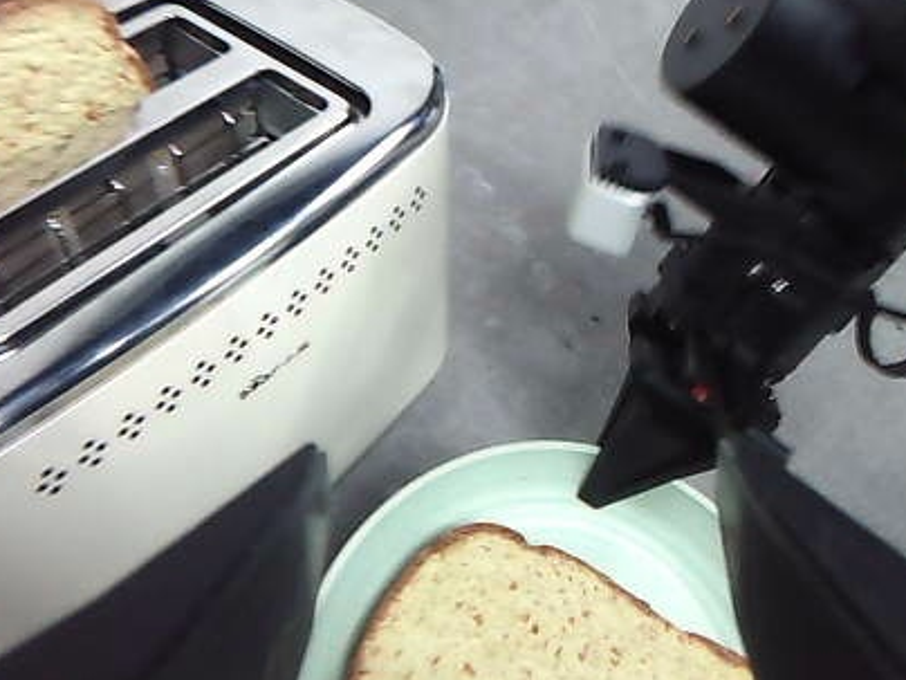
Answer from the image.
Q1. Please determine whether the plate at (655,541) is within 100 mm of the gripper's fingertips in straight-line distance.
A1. Nope

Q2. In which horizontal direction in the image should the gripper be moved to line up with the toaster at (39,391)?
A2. Left

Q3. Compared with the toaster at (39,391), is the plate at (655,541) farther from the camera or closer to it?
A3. Farther

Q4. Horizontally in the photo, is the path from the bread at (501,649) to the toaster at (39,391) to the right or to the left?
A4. Left

